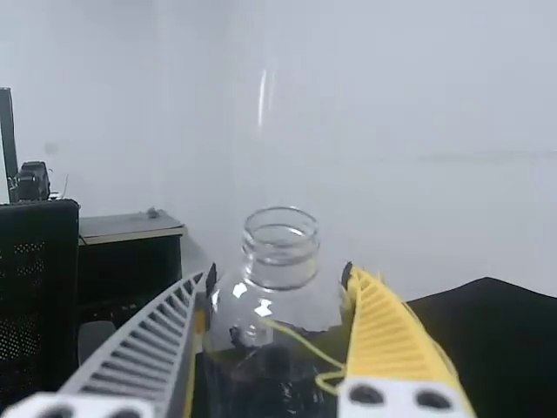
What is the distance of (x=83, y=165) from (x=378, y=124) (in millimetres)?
1076

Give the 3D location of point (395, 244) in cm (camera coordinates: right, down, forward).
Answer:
(24.9, 7.9, 77.5)

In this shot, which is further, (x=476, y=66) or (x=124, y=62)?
(x=124, y=62)

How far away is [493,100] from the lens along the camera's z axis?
59.6 cm

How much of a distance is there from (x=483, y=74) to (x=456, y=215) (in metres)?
0.225

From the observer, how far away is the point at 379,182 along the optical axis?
791 millimetres

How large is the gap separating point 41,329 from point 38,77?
118.9 cm

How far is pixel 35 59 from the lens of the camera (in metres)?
1.296

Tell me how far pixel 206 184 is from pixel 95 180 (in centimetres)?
41.1

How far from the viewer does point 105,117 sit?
139.4 centimetres

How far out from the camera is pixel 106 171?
1434 mm

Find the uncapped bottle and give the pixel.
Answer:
(279,248)

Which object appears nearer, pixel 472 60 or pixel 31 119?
pixel 472 60

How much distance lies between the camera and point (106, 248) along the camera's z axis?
1439 millimetres

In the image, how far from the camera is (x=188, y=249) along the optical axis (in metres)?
1.485

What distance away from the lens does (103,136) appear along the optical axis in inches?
55.30

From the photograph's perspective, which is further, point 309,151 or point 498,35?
point 309,151

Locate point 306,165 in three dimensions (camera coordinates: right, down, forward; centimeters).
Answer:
(9.4, -9.3, 96.7)
